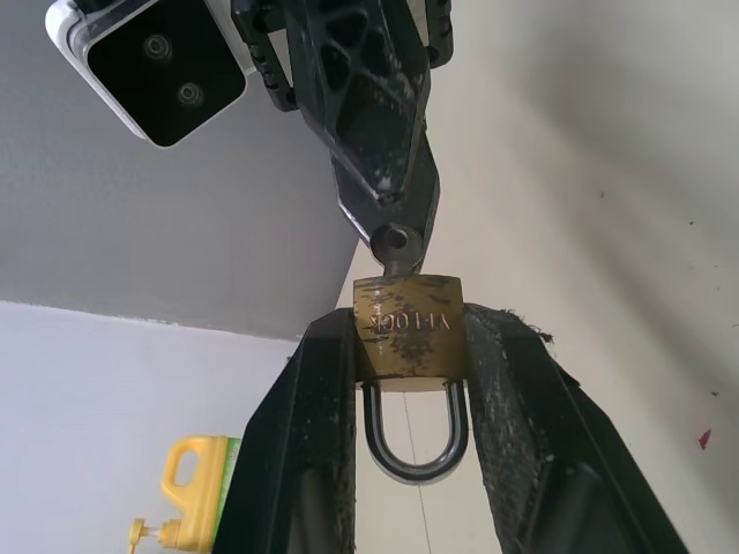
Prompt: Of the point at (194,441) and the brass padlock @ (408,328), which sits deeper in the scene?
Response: The point at (194,441).

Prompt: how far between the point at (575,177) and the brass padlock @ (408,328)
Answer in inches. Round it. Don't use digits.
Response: Seven inches.

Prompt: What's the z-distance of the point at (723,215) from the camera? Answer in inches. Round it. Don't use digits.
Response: Six inches.

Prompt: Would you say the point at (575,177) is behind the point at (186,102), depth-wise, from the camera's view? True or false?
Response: True.

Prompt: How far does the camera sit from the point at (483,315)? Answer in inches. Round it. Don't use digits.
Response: Three inches.

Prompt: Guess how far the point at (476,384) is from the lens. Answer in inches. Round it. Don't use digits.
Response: Three inches.

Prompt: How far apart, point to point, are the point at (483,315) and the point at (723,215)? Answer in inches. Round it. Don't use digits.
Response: Five inches.

